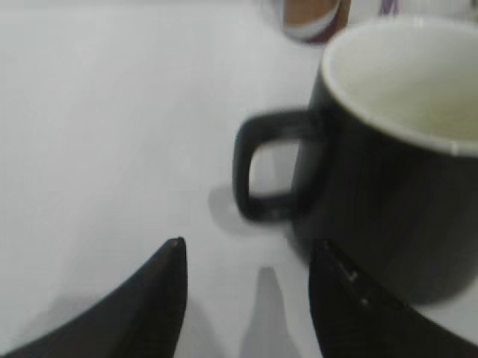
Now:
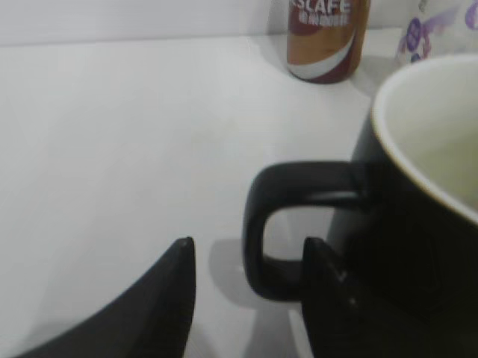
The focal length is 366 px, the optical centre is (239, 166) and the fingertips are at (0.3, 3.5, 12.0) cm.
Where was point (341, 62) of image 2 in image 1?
[329, 24]
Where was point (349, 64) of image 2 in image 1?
[336, 27]
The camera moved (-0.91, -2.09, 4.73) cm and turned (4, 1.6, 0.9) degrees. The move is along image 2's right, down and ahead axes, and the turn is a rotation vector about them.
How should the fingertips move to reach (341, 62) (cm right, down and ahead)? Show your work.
Same point in image 1: (329, 24)
Lens distortion: small
With the camera's turn undone = (329, 24) rotated by (-4, -1.6, -0.9) degrees = (314, 52)
Parallax in x = 314 - 341 = -27 px
Pixels from centre = 314 - 239 = 75 px
Depth = (focal length * move right - pixels from centre * move ahead) / parallax = (366 * (-0.91) - 75 * 4.73) / (-27) = (-333.06 - 354.75) / (-27) = -687.81 / (-27) = 25.5 cm
Right of the camera = (x - centre x) * depth / focal length = (341 - 239) * 25.5 / 366 = 7.1 cm
Down from the camera = (y - centre y) * depth / focal length = (62 - 166) * 25.5 / 366 = -7.2 cm
From the fingertips = (right, down, depth) - fingertips = (7.1, -7.2, 25.5) - (0.3, 3.5, 12.0) = (6.8, -10.7, 13.5) cm
Between the fingers? no
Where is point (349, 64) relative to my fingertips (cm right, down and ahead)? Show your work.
Same point in image 1: (336, 27)
Lens distortion: small
With the camera's turn undone = (336, 27) rotated by (-4, -1.6, -0.9) degrees = (321, 55)
Parallax in x = 321 - 349 = -28 px
Pixels from centre = 321 - 239 = 82 px
Depth = (focal length * move right - pixels from centre * move ahead) / parallax = (366 * (-0.91) - 82 * 4.73) / (-28) = (-333.06 - 387.86) / (-28) = -720.92 / (-28) = 25.7 cm
Right of the camera = (x - centre x) * depth / focal length = (349 - 239) * 25.7 / 366 = 7.7 cm
Down from the camera = (y - centre y) * depth / focal length = (64 - 166) * 25.7 / 366 = -7.2 cm
From the fingertips = (right, down, depth) - fingertips = (7.7, -7.2, 25.7) - (0.3, 3.5, 12.0) = (7.4, -10.7, 13.7) cm
Between the fingers? no
